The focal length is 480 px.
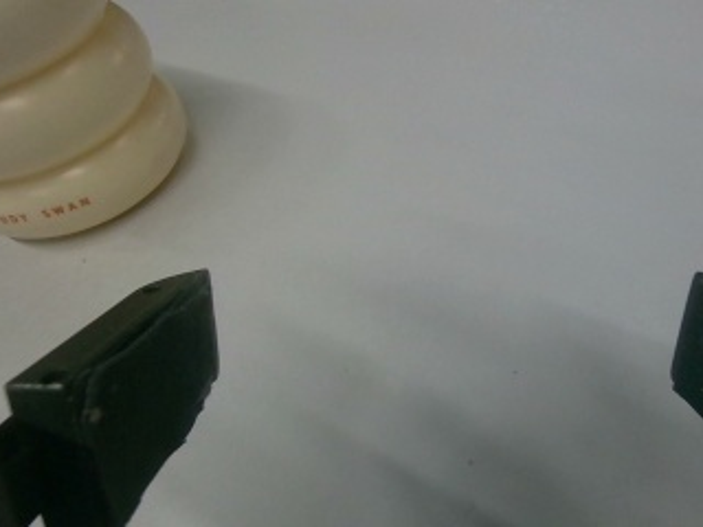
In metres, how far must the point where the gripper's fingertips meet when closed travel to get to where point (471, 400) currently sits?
0.05

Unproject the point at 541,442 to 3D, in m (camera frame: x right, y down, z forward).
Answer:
(0.053, 0.050, 0.128)

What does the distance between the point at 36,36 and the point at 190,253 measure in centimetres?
8.6

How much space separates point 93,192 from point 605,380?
0.20 meters

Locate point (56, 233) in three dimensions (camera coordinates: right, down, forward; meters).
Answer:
(-0.120, -0.012, 0.206)

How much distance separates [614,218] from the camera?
0.552ft

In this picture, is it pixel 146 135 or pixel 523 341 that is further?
pixel 146 135

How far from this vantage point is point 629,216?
16.8 cm

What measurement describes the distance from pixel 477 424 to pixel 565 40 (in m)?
0.21

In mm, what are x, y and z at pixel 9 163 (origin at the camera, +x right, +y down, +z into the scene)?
(-119, -35, 178)

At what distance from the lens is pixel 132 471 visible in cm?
6.7

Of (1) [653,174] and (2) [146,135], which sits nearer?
(1) [653,174]

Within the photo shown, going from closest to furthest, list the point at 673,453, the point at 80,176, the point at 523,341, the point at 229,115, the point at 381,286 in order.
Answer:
1. the point at 673,453
2. the point at 523,341
3. the point at 381,286
4. the point at 80,176
5. the point at 229,115

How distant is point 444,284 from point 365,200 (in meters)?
0.05

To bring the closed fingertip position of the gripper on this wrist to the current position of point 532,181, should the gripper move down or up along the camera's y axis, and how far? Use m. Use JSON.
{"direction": "up", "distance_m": 0.040}

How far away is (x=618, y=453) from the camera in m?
0.12

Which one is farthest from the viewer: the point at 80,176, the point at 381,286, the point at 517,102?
the point at 517,102

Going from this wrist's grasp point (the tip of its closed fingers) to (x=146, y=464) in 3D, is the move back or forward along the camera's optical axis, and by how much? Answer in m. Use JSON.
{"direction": "back", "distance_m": 0.042}

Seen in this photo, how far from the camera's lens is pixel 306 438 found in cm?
14.3

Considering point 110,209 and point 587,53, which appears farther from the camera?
point 587,53

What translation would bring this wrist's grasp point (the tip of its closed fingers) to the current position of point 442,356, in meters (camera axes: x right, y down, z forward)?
(0.010, 0.023, 0.039)

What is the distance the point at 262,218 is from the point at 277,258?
0.078 feet

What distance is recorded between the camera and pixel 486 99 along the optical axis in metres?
0.22

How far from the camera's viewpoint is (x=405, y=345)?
155mm

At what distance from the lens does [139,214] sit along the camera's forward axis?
8.61 inches

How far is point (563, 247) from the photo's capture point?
0.17 metres

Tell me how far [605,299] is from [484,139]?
0.299ft
